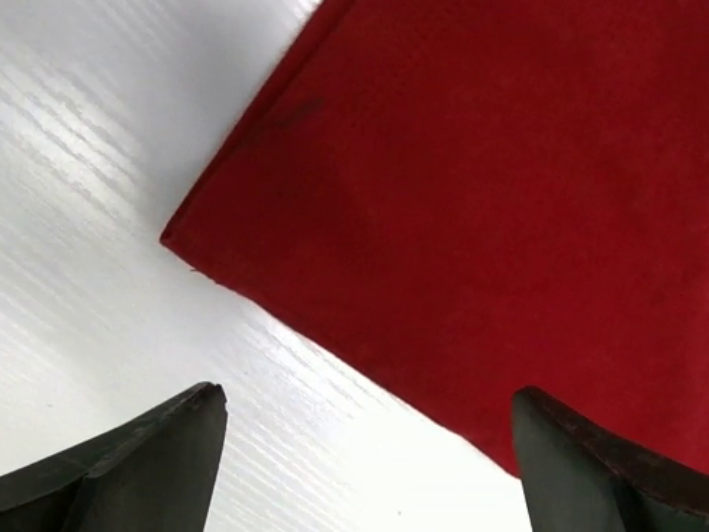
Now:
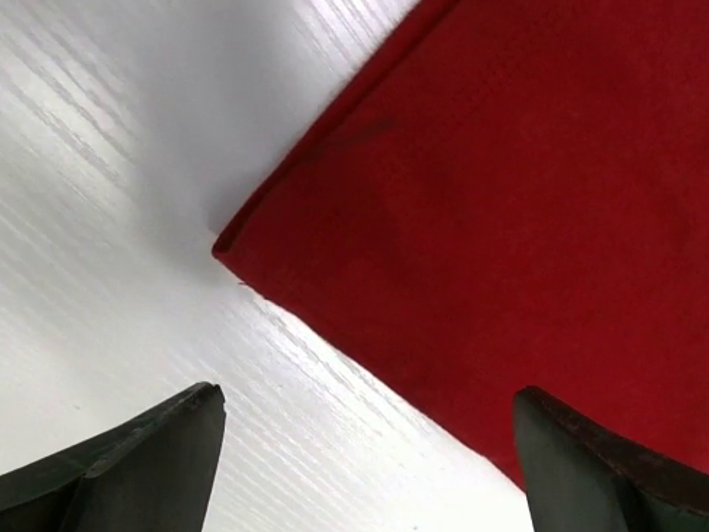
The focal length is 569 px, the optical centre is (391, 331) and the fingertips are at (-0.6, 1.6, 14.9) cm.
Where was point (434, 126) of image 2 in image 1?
[365, 102]
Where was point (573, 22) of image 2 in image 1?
out of view
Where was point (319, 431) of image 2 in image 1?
[290, 416]
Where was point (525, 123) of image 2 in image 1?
[456, 94]
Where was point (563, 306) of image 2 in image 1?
[518, 275]
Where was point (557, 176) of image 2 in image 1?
[495, 144]
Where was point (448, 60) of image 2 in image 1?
[371, 36]
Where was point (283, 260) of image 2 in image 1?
[229, 243]
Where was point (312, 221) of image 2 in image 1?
[255, 203]
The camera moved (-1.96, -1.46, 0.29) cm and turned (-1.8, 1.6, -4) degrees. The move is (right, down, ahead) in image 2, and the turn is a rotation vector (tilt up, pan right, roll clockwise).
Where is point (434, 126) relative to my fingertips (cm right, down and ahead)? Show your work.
Same point in image 1: (365, 102)
Lens distortion: small
Corrected for the turn = (365, 102) rotated by (1.8, -1.6, 4) degrees = (366, 79)
Parallax in x = 366 - 434 = -68 px
Pixels from centre = 366 - 391 = -25 px
Depth = (focal length * move right - pixels from centre * move ahead) / parallax = (569 * (-1.96) - (-25) * 0.29) / (-68) = (-1115.24 - (-7.25)) / (-68) = -1107.99 / (-68) = 16.3 cm
Right of the camera = (x - centre x) * depth / focal length = (434 - 391) * 16.3 / 569 = 1.2 cm
Down from the camera = (y - centre y) * depth / focal length = (126 - 331) * 16.3 / 569 = -5.9 cm
Offset = (right, down, depth) - fingertips = (1.2, -5.9, 16.3) - (-0.6, 1.6, 14.9) = (1.8, -7.5, 1.4) cm
Between the fingers? no
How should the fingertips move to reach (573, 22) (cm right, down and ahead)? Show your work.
Same point in image 1: out of view, so can't triangulate
Depth by eye: about 15.3 cm
Right of the camera = (x - centre x) * depth / focal length = (573 - 391) * 15.3 / 569 = 4.9 cm
Down from the camera = (y - centre y) * depth / focal length = (22 - 331) * 15.3 / 569 = -8.3 cm
Offset = (right, down, depth) - fingertips = (4.9, -8.3, 15.3) - (-0.6, 1.6, 14.9) = (5.5, -9.9, 0.4) cm
Between the fingers? no
